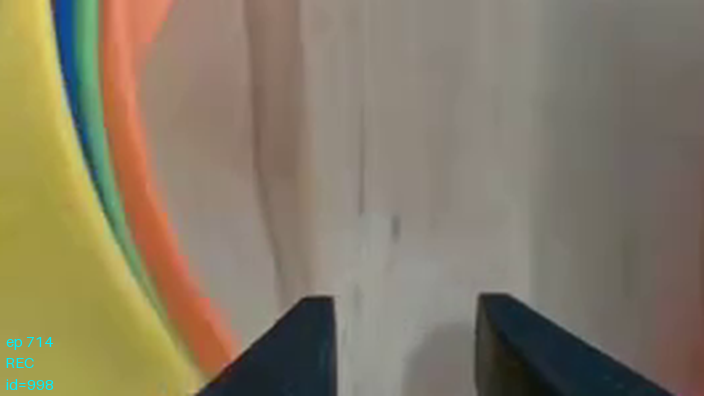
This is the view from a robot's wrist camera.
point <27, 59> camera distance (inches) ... 3.7
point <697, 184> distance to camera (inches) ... 6.0
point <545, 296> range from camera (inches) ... 6.3
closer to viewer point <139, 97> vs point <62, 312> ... point <62, 312>
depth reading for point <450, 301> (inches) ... 6.4
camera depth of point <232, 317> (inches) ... 6.6
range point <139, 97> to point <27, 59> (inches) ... 2.5
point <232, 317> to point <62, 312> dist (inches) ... 2.3
